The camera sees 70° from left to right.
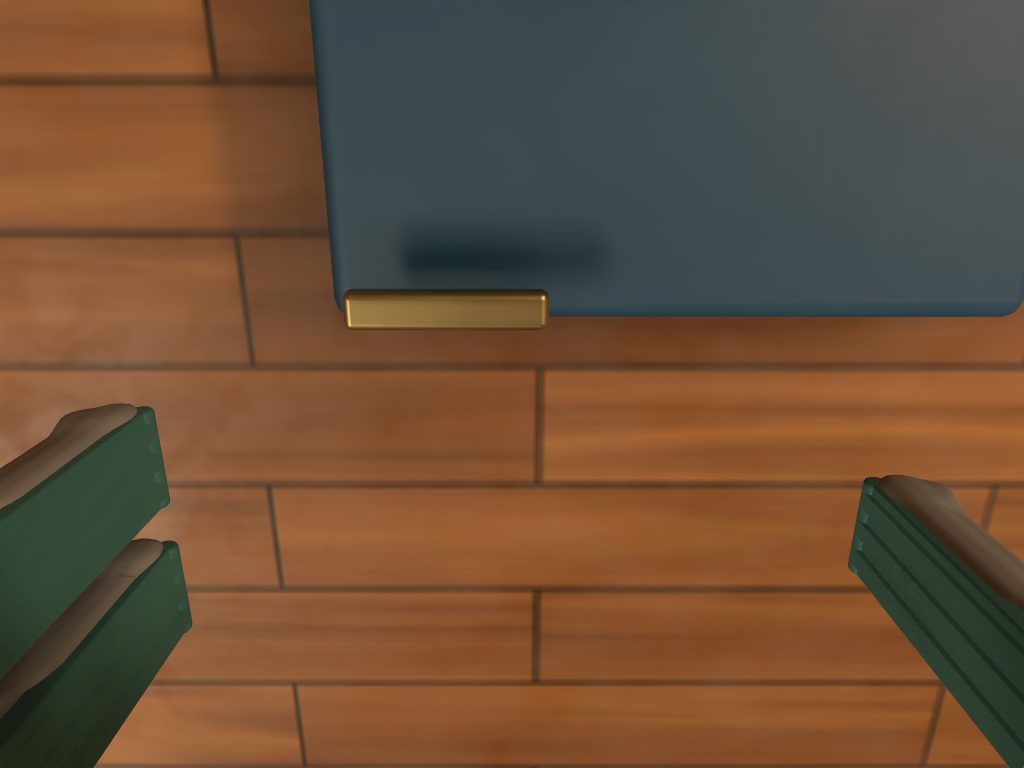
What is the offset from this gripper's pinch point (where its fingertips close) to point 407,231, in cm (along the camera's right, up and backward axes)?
(-3.8, 7.9, -13.0)

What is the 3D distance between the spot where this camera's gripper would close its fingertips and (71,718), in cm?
7.2

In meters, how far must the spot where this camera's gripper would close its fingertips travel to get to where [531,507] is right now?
0.229

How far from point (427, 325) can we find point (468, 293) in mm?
18

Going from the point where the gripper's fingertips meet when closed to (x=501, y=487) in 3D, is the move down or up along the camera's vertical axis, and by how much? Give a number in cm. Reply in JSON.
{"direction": "down", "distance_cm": 2.6}

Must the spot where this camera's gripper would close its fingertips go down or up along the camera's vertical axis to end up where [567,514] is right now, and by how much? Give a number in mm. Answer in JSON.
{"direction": "down", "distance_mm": 40}

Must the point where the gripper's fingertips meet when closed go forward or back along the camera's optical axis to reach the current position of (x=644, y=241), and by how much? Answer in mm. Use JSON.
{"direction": "forward", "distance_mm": 132}

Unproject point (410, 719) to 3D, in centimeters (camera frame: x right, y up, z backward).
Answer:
(-5.6, -18.5, -40.3)

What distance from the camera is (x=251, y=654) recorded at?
0.388 m

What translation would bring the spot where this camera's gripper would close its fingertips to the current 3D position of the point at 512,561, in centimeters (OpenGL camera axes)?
(0.0, -6.5, -23.7)

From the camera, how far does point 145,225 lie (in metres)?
0.310

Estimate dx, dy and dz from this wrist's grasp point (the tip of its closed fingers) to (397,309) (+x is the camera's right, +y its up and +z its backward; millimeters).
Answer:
(-39, 49, -116)

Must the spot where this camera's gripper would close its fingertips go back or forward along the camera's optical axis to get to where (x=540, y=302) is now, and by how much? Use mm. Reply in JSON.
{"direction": "forward", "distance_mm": 115}

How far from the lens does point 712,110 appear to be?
0.810ft

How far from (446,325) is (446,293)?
11 millimetres

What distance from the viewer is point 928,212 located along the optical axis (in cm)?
25.9

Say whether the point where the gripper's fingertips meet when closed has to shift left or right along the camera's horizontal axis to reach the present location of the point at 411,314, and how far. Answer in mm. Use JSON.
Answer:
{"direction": "left", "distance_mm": 34}

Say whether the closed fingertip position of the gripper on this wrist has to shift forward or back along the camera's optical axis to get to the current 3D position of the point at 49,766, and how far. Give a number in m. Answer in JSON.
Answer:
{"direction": "back", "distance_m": 0.035}

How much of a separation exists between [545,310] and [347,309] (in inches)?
2.63

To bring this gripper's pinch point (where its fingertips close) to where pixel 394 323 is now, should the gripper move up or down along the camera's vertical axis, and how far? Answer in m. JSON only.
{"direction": "up", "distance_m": 0.045}
